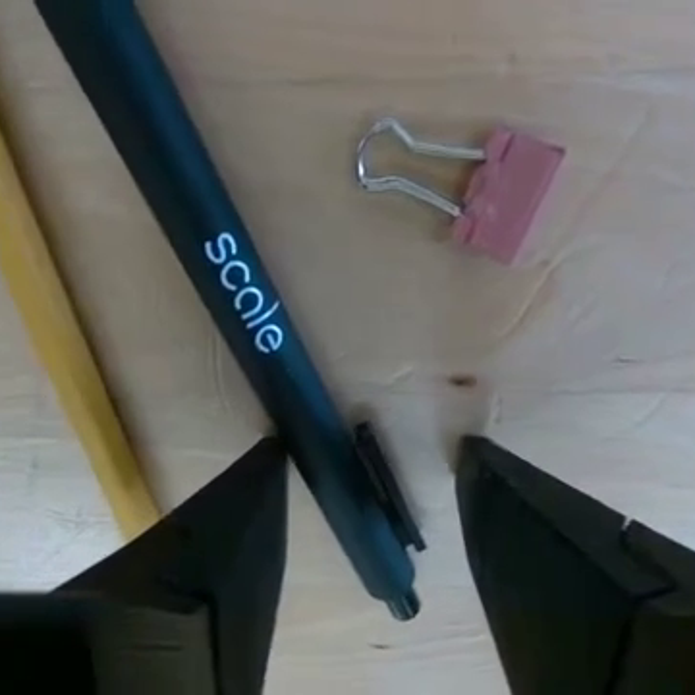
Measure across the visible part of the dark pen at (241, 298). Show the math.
Actual size ~ 1.0 cm
Endpoints: (211, 315), (272, 282)
Size in the image = sqrt((272 - 211)**2 + (315 - 282)**2) = 69 px
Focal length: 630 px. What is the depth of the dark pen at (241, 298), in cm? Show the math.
Distance = focal length * actual size / size in the image = 630 * 1.0 / 69 = 9.1 cm
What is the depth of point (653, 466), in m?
0.112
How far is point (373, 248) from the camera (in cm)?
9.2
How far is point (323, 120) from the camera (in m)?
0.083
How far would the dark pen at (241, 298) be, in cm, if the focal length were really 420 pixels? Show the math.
Distance = focal length * actual size / size in the image = 420 * 1.0 / 69 = 6.1 cm
